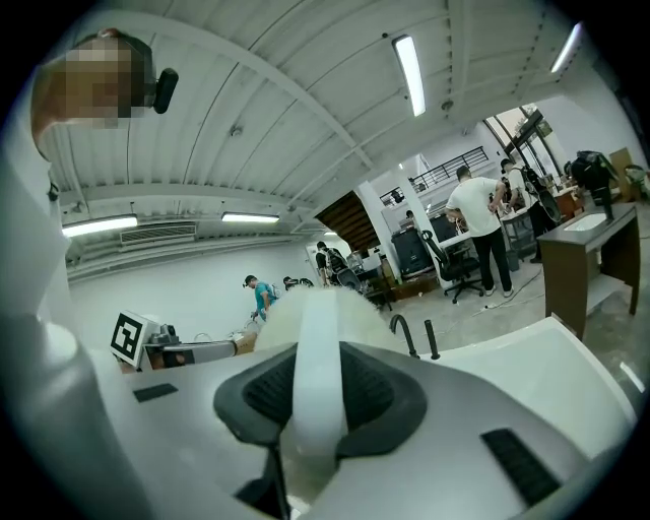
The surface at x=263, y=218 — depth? 2613 millimeters.
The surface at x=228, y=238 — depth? 2919 millimeters.
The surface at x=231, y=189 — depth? 1919 millimeters.
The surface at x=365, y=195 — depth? 3357 millimeters.
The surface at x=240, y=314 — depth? 2843 millimeters.
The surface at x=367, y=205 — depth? 3263 millimeters.
